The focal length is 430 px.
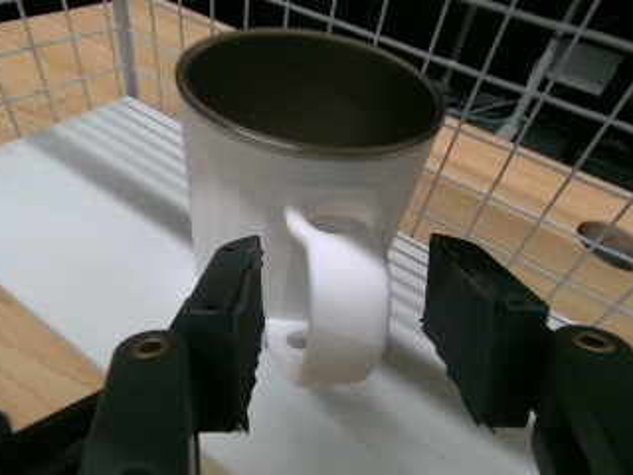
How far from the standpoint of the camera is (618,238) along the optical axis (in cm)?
30.5

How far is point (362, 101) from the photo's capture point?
0.176 m

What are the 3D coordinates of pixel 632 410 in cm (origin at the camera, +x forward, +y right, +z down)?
(5.4, 3.9, 2.2)

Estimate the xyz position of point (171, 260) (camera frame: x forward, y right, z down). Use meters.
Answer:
(0.208, -0.071, 0.011)

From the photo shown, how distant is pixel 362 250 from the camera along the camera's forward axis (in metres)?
0.111

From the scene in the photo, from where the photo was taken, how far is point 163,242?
215 millimetres

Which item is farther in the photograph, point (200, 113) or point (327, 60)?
point (327, 60)

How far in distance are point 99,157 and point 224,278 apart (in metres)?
0.218

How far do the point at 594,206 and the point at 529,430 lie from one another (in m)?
0.222

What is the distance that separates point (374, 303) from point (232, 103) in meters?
0.105

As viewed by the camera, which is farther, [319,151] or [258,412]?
[258,412]

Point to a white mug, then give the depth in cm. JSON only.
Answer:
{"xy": [307, 169], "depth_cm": 11.7}

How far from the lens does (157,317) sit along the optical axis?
0.185 metres

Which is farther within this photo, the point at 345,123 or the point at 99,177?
the point at 99,177

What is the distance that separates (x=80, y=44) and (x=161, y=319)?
0.330 meters

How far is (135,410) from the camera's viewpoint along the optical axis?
0.172 ft

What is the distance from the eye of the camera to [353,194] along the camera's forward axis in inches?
4.86

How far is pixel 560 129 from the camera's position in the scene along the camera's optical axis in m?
1.758
